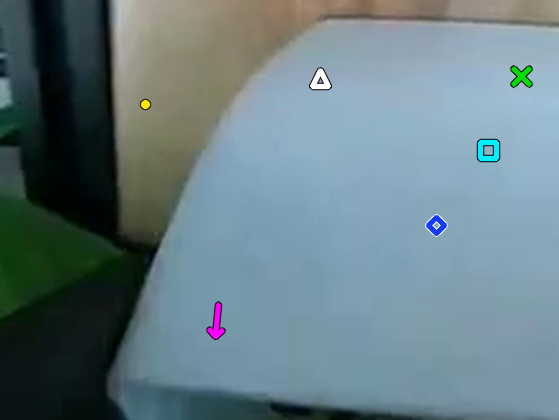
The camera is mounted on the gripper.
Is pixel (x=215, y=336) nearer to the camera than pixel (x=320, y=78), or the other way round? pixel (x=215, y=336)
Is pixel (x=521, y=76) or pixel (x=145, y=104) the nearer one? pixel (x=521, y=76)
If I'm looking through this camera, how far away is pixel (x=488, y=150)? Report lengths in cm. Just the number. 9.7
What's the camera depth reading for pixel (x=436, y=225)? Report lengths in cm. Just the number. 9.0
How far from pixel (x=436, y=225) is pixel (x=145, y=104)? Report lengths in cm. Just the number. 8.4
